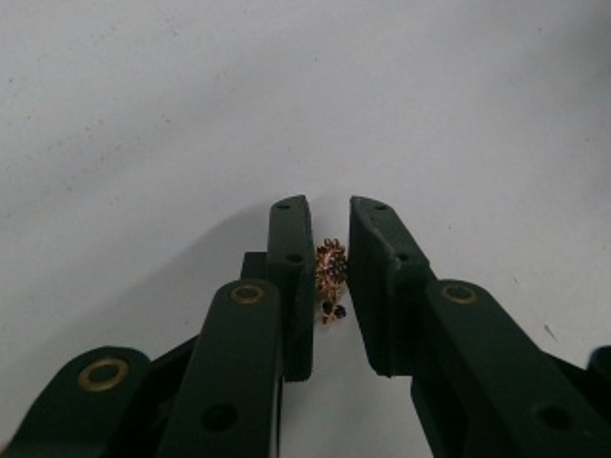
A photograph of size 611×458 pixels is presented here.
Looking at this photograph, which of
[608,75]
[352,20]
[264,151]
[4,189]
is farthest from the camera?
[608,75]

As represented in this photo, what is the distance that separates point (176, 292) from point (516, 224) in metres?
0.112

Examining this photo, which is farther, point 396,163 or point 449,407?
point 396,163

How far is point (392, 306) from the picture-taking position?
77 mm

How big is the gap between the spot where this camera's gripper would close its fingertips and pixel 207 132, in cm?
4.6

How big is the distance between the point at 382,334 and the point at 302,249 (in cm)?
2.3

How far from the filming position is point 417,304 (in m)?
0.076

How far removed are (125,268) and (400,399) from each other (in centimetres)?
7.9

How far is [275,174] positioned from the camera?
4.66 inches

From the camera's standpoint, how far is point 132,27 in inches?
4.63

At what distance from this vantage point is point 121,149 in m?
0.107

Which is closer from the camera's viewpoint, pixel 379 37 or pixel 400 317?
pixel 400 317

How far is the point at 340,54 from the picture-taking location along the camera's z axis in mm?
138

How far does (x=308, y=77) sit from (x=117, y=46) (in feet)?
0.184

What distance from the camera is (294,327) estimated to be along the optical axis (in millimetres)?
79

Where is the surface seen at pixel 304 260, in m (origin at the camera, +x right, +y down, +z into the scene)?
(0.000, 0.006, 0.081)

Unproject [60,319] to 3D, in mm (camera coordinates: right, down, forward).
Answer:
(-55, 20, 92)

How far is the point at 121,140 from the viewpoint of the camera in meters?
0.107

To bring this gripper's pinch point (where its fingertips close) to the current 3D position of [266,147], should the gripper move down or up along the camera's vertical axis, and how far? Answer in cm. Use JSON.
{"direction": "up", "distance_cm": 2.5}

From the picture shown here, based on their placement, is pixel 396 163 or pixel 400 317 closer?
pixel 400 317

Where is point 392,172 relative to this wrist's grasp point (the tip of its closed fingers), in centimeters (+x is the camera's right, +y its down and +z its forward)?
(1.9, -2.0, 1.9)

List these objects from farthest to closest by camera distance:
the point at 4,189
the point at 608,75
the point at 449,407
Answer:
1. the point at 608,75
2. the point at 4,189
3. the point at 449,407

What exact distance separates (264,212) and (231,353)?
0.059m

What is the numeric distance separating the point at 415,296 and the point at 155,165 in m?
0.074

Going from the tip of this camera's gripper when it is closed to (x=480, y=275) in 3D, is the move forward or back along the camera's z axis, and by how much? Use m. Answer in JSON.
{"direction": "forward", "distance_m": 0.018}

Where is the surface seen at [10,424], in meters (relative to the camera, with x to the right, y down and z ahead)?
(-0.061, 0.040, 0.084)

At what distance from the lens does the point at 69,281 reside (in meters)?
0.094
